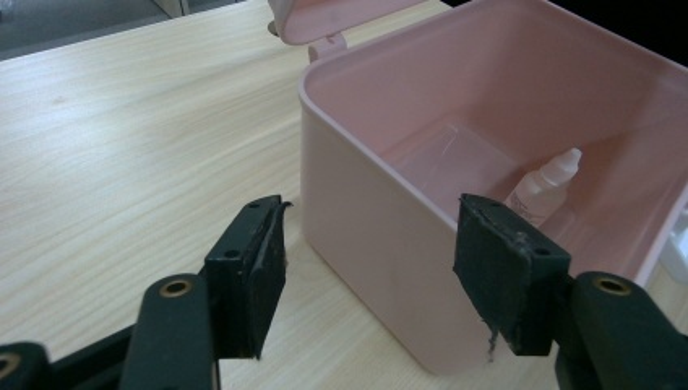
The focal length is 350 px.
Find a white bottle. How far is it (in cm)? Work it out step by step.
Pixel: (536, 199)
Edge pixels: (536, 171), (564, 199)
Size in pixels = sqrt((564 - 536)^2 + (199 - 171)^2) = 40 px
Physical size: about 2.6 cm
Depth = focal length * physical size / size in pixels = 350 * 2.6 / 40 = 22.8 cm
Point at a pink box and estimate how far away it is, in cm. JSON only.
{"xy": [445, 106], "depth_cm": 31.0}
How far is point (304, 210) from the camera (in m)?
0.224
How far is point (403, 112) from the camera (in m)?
0.267
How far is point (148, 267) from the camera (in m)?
0.229
